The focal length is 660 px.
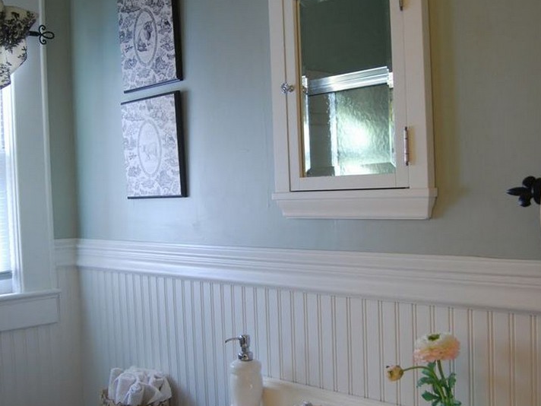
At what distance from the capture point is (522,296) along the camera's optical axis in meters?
1.26

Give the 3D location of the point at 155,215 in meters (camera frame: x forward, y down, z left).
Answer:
(2.14, 0.04, 0.37)

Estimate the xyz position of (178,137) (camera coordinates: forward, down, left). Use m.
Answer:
(2.01, -0.20, 0.28)

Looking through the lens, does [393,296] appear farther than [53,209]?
No

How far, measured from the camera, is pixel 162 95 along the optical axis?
6.76ft

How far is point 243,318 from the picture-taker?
1842 millimetres

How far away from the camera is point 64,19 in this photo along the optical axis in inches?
97.8

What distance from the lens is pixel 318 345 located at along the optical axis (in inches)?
64.6

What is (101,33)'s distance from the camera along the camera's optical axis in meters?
2.35

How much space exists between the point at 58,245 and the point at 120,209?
34 centimetres

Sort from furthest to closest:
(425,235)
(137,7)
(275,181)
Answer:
1. (137,7)
2. (275,181)
3. (425,235)

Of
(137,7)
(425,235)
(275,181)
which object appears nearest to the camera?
(425,235)

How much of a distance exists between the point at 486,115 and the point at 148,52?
1181 millimetres

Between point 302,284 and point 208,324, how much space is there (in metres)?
0.43

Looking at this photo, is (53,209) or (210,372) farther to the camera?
(53,209)

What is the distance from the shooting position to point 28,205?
7.74 feet

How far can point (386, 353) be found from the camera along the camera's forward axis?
1495 millimetres

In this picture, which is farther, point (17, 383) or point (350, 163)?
point (17, 383)

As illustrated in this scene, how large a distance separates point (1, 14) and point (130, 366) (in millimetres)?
1266

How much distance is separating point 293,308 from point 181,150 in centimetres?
62

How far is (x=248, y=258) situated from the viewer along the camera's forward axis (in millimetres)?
1809

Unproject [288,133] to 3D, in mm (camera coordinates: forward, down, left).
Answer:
(1632, -172, -44)

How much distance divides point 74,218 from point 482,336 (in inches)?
65.4
